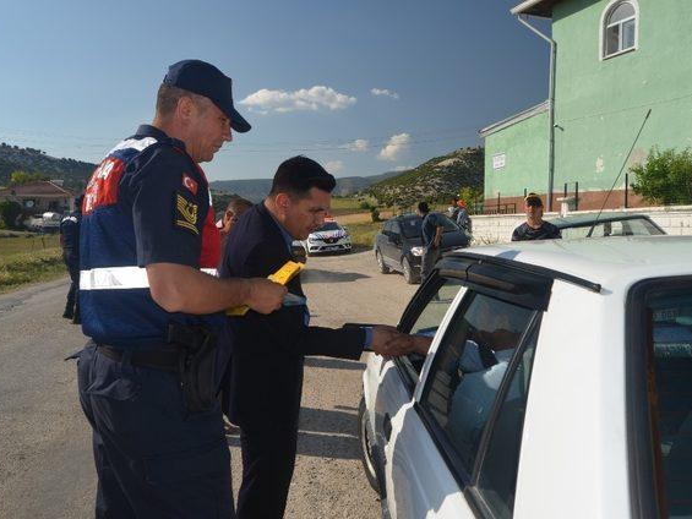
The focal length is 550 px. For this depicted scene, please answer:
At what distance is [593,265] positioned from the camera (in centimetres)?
140

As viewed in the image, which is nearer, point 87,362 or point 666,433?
point 666,433

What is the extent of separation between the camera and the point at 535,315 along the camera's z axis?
56.1 inches

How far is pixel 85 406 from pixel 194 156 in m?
0.97

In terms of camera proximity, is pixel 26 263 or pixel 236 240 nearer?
pixel 236 240

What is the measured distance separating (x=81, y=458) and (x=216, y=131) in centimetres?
323

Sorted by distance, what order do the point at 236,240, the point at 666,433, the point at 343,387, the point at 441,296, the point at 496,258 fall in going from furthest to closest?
1. the point at 343,387
2. the point at 441,296
3. the point at 236,240
4. the point at 496,258
5. the point at 666,433

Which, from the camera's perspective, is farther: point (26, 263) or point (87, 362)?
point (26, 263)

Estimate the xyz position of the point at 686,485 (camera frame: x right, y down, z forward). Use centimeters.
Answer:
(74, 49, 119)

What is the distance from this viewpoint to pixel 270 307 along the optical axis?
187 centimetres

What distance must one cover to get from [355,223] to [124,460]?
4483 centimetres

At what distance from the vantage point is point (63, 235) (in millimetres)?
7081

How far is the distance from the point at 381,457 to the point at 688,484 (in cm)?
146

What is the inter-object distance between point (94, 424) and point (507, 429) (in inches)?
54.3

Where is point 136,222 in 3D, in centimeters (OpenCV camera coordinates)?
(-65, -12, 173)

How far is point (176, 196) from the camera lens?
1.77 metres

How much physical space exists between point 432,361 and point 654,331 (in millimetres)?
1005

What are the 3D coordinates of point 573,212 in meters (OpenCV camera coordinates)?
(6.68, -1.38, 16.05)

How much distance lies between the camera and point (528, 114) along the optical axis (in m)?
20.7

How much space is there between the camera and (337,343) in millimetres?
2415

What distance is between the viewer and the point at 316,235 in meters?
21.0

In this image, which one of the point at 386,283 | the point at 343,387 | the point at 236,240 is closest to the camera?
the point at 236,240

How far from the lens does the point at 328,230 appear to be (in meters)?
21.5
